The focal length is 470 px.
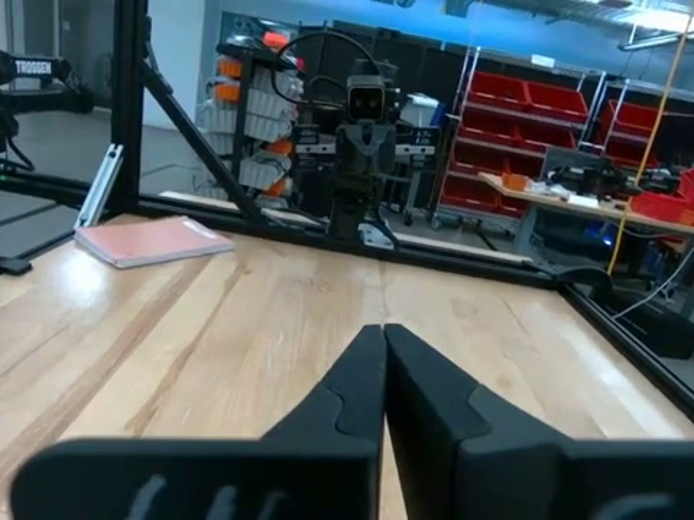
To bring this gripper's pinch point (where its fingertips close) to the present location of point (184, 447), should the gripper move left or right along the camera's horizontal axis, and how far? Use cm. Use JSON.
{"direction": "left", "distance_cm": 2.0}

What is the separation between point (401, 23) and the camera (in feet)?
14.565

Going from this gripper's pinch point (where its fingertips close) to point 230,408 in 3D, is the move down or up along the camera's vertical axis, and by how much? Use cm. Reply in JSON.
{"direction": "down", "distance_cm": 9.4}

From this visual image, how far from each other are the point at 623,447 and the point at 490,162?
4257mm

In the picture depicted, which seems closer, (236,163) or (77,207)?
(77,207)

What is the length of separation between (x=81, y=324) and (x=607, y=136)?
430.9 centimetres

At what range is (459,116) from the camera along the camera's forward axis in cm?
391.8

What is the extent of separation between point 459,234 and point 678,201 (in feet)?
5.982

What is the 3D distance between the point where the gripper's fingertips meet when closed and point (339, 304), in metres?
0.465

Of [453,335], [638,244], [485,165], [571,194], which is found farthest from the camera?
[485,165]

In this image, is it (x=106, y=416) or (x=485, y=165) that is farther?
(x=485, y=165)

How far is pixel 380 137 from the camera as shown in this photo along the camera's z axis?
0.560m

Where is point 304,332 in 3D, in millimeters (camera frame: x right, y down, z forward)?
(-45, 76, 491)

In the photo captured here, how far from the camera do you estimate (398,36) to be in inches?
171.06

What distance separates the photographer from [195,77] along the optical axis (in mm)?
4681

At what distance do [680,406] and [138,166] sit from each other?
777mm

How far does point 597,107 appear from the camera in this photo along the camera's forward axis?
3.924m

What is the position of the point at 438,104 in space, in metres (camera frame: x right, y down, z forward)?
(0.733, -1.246, 3.774)

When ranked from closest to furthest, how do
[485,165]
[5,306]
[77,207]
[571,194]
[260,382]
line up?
[260,382]
[5,306]
[77,207]
[571,194]
[485,165]

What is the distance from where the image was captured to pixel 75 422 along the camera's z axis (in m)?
0.310

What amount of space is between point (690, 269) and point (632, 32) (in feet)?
7.823

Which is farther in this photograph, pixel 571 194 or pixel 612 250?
pixel 612 250

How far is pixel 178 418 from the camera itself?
13.15 inches

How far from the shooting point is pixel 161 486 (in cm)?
3.6

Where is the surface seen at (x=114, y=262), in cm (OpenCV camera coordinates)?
(-27.7, 0.3, 55.0)

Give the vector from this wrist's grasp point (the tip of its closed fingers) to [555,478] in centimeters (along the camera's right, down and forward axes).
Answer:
(0.9, -0.2, -7.3)

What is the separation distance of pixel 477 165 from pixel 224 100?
2.318 m
